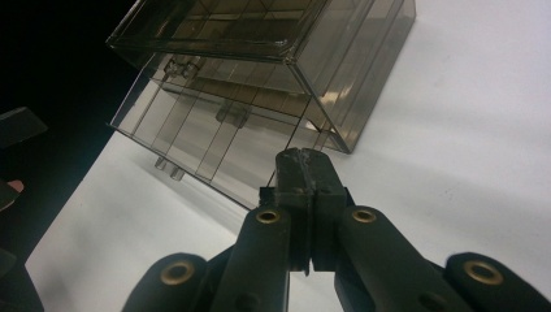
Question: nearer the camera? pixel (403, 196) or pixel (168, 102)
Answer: pixel (403, 196)

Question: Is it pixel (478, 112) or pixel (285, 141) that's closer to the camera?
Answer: pixel (478, 112)

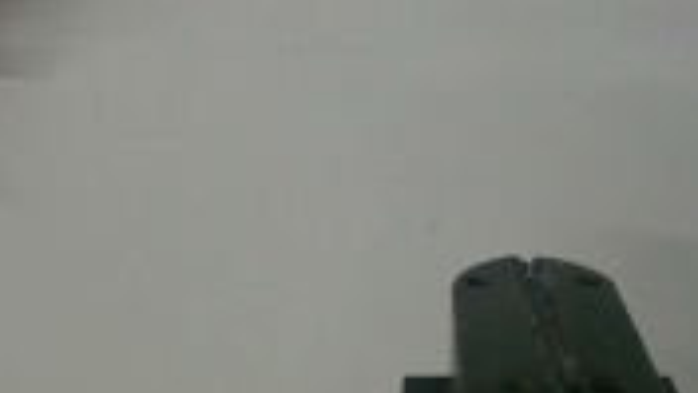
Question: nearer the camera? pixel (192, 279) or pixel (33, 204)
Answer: pixel (192, 279)

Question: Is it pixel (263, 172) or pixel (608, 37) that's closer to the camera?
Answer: pixel (608, 37)

